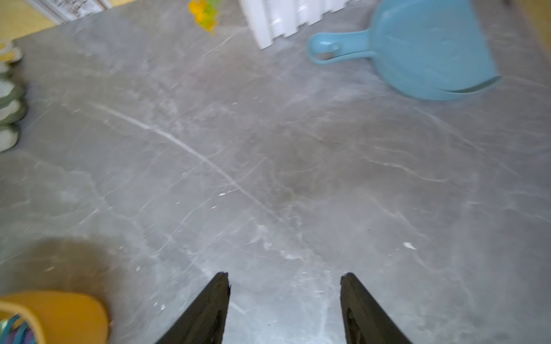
Prompt: What's the planar correction from the current tool axis to the white fence planter at (276, 18)?
a) 0.008 metres to the left; 0.142 metres up
b) 0.008 metres to the left; 0.142 metres down
Response: a) 0.008 metres to the left; 0.142 metres up

Prompt: Would a 0.1 metres advance of the TCP along its approach vector fall short of the blue dustpan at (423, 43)?
a) No
b) Yes
Response: b) Yes

Prompt: How far must the arm move sideways so the gripper is aligned with the blue dustpan?
a) 0.169 metres to the left
b) 0.169 metres to the right
Response: b) 0.169 metres to the right

Prompt: image from the wrist: is it up or down to get on the blue dustpan
a) up
b) down
Response: a) up

